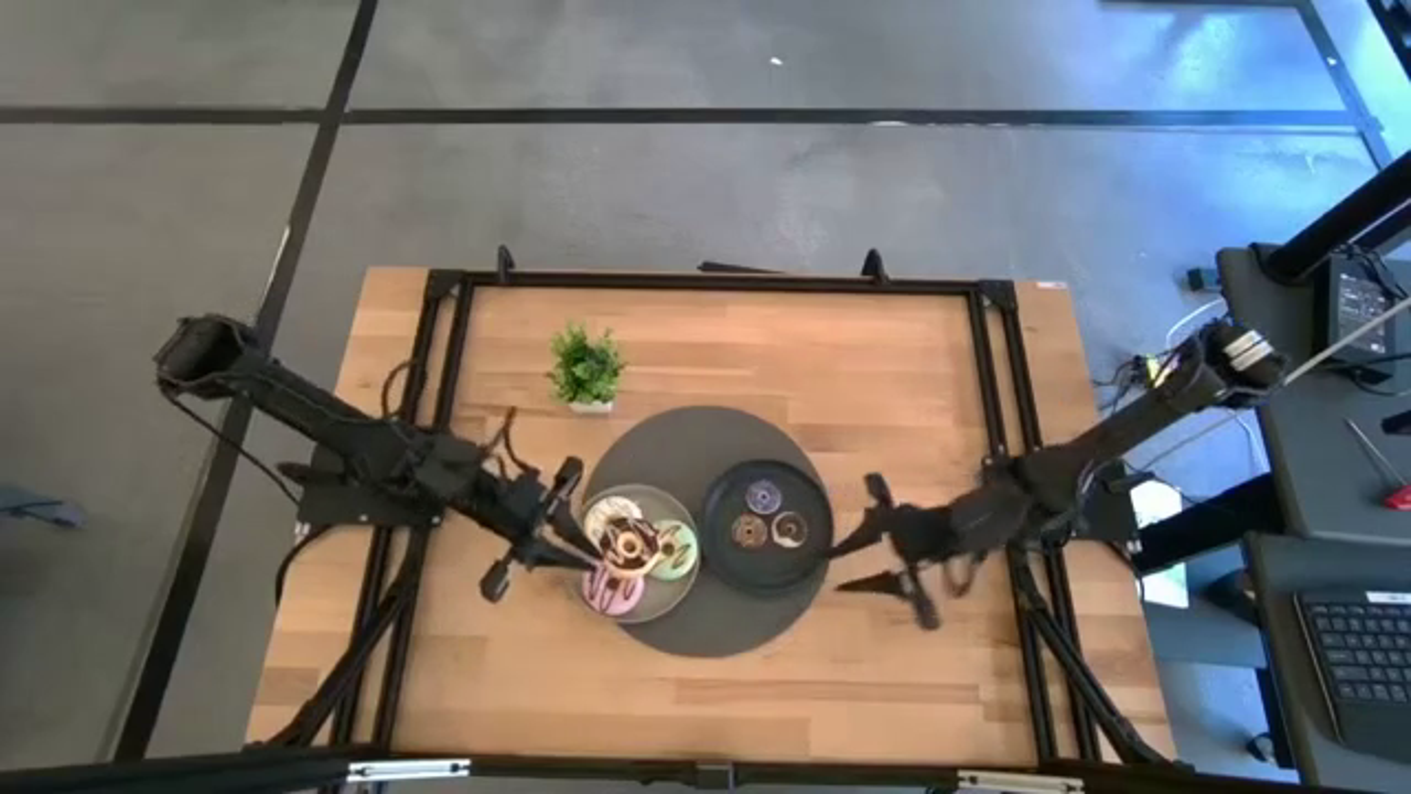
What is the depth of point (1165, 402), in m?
0.712
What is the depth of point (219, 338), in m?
0.760
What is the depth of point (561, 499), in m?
0.819
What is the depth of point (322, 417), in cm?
75.8
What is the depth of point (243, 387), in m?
0.722
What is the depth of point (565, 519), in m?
0.795
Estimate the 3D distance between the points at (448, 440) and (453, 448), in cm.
1.2
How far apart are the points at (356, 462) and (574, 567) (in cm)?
32.8
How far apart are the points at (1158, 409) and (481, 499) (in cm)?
72.2
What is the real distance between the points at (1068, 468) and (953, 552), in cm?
14.9
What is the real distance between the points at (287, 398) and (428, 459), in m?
0.173
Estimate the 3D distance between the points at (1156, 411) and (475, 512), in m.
0.731
